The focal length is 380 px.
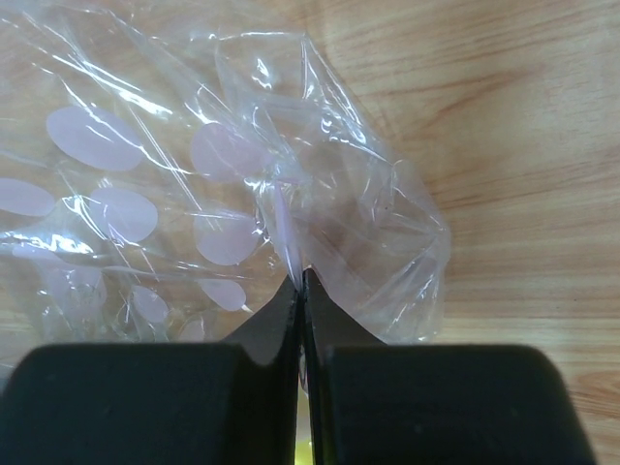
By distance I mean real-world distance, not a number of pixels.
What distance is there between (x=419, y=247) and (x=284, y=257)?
0.172 feet

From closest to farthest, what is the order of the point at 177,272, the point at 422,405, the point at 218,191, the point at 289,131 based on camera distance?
1. the point at 422,405
2. the point at 289,131
3. the point at 218,191
4. the point at 177,272

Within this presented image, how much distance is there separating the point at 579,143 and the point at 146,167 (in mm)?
150

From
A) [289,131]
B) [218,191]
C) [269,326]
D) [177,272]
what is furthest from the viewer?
[177,272]

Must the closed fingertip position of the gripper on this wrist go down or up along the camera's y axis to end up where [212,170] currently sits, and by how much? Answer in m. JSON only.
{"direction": "up", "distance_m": 0.044}

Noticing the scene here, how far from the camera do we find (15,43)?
0.149 metres

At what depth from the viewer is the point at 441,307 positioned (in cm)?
14.0

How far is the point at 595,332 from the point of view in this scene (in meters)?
0.123

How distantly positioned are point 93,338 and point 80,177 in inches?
4.03

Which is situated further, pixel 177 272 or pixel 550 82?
pixel 177 272

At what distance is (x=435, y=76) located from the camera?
0.103 metres

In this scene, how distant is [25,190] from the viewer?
0.613 feet

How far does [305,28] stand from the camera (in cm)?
10.9

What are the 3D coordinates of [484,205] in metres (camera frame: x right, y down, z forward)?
(0.055, -0.008, 0.115)

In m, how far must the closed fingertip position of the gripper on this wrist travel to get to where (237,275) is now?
0.035

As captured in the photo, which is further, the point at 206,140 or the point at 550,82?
the point at 206,140

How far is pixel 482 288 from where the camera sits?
130mm

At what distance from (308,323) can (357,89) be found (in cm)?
6.9

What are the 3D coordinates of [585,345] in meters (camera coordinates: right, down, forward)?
(0.096, 0.039, 0.127)

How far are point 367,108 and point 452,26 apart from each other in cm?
3.0

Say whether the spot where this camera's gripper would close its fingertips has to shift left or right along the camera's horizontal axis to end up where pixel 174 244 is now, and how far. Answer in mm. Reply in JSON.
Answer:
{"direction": "left", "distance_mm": 59}

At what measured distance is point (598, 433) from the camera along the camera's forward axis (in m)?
0.143

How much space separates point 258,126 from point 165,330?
0.423ft

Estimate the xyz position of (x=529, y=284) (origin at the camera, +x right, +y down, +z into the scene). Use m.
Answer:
(0.074, 0.018, 0.123)

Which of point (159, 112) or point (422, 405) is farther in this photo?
point (159, 112)

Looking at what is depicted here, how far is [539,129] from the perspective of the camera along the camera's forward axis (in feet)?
0.328

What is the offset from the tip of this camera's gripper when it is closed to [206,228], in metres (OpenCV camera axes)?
(-0.041, -0.021, 0.012)
